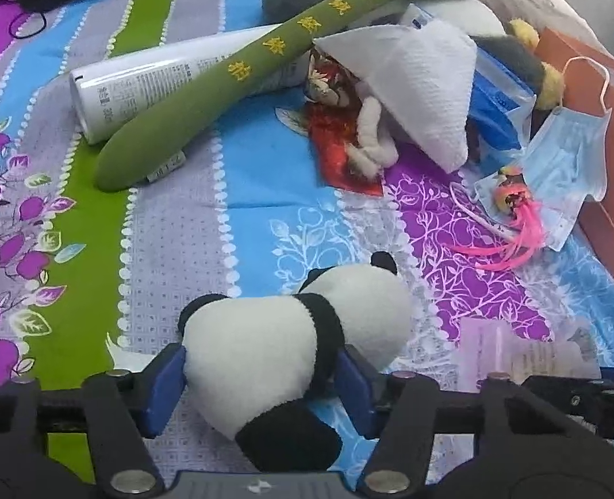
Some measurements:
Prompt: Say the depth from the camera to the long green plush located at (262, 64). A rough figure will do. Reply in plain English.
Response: It's roughly 290 mm from the lens.

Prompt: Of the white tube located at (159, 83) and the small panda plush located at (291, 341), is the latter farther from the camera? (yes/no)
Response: no

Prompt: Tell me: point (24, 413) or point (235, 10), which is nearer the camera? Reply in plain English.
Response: Point (24, 413), by the look of it.

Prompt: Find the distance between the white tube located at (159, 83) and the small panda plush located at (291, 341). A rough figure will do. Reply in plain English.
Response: 220 mm

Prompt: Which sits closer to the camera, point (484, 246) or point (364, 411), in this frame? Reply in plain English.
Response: Point (364, 411), it seems.

